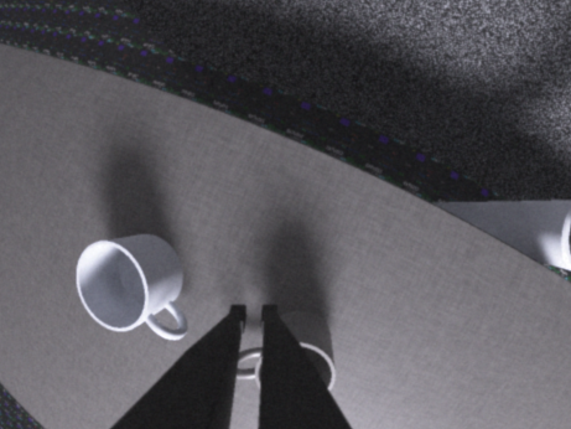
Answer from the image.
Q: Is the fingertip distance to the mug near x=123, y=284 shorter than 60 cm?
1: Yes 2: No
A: 1: Yes
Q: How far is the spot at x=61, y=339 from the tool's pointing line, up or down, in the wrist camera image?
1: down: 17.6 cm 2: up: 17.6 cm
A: 1: down: 17.6 cm
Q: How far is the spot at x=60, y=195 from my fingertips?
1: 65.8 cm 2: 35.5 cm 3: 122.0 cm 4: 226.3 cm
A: 2: 35.5 cm
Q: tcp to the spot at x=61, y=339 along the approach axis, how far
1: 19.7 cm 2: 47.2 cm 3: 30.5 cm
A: 1: 19.7 cm
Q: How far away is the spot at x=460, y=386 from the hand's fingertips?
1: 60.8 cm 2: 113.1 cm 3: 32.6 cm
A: 3: 32.6 cm
